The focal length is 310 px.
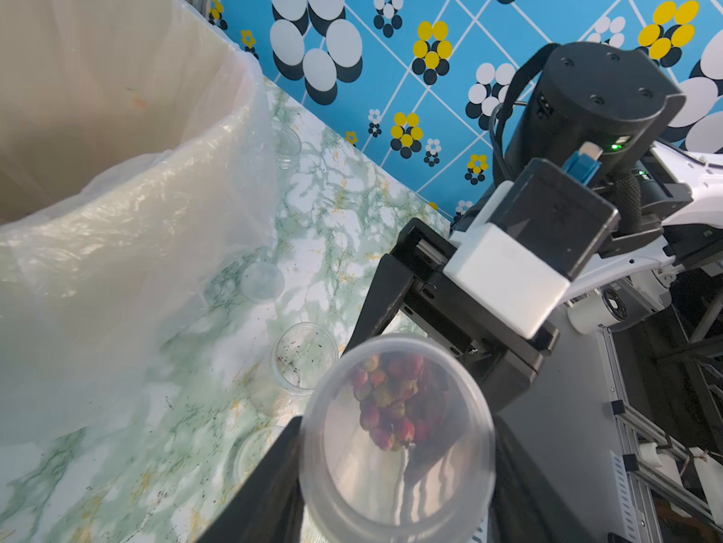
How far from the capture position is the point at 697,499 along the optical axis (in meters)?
0.646

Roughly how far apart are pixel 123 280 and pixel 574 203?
190 millimetres

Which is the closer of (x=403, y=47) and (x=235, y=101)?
(x=235, y=101)

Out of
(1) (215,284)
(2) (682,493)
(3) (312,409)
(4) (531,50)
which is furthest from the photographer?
(2) (682,493)

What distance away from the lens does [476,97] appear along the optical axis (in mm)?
606

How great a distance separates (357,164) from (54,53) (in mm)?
485

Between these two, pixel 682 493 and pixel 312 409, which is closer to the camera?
pixel 312 409

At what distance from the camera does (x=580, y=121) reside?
0.438 ft

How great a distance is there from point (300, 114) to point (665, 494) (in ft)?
3.650

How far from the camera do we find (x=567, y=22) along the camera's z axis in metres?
0.477

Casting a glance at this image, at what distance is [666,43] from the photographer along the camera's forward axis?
0.446 metres

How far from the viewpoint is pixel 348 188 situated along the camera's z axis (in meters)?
0.635

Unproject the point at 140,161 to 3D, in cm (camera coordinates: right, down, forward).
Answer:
(-10.5, -5.0, 15.8)

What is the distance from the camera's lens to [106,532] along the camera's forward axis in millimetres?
290

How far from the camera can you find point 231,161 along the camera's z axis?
0.194 metres

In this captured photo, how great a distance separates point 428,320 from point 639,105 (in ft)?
0.467

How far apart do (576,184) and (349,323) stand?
1.391 feet

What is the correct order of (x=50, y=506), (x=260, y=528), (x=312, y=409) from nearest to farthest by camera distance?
(x=260, y=528) < (x=312, y=409) < (x=50, y=506)

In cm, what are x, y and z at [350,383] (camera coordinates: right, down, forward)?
(-0.2, 3.0, 9.2)

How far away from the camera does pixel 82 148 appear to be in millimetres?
326

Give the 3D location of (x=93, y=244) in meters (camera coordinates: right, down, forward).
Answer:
(-0.112, -0.011, 0.142)

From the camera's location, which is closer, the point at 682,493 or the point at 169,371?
the point at 169,371
